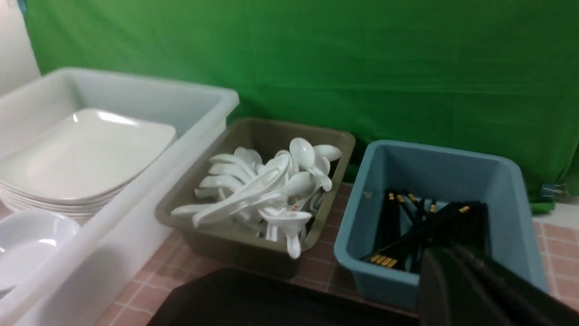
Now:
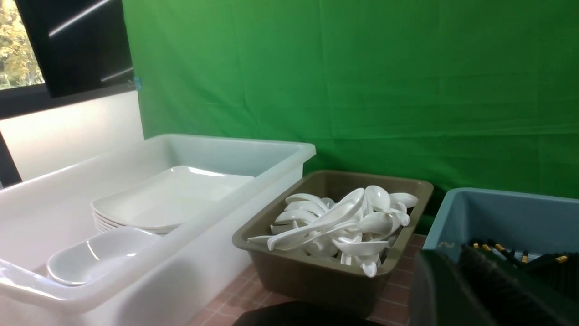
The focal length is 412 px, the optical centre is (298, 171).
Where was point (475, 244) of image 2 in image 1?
[390, 194]
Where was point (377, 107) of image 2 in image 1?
[302, 56]
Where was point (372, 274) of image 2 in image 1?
[296, 256]
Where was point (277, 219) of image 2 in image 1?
[202, 185]
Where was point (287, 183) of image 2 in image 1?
[211, 139]
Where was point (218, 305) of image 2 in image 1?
[147, 275]
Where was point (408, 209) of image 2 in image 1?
[332, 163]
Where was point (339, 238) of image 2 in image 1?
[265, 208]
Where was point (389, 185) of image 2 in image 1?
[313, 135]
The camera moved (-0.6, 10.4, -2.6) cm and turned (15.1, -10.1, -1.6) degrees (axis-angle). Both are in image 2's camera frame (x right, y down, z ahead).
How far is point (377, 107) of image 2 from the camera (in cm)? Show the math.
Match in image 1: (302, 56)
Lens distortion: small
Without the rotation = (302, 56) rotated by (-15.1, 10.1, 1.6) degrees = (376, 168)
Disparity in y = 168 - 107 = 61 px
Pixels from centre = 168 - 171 = -3 px
Depth = (focal length * move down - pixels from centre * move ahead) / disparity = (412 * 10.4 - (-3) * (-2.6)) / 61 = (4284.8 - 7.8) / 61 = 4277 / 61 = 70.1 cm
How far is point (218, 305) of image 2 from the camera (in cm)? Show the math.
Match in image 1: (147, 275)
Lens distortion: small
Without the rotation = (147, 275) rotated by (-15.1, 10.1, 1.6) degrees = (210, 389)
Disparity in y = 389 - 305 = 84 px
Pixels from centre = 389 - 171 = 218 px
Depth = (focal length * move down - pixels from centre * move ahead) / disparity = (412 * 10.4 - 218 * (-2.6)) / 84 = (4284.8 - (-566.8)) / 84 = 4851.6 / 84 = 57.8 cm
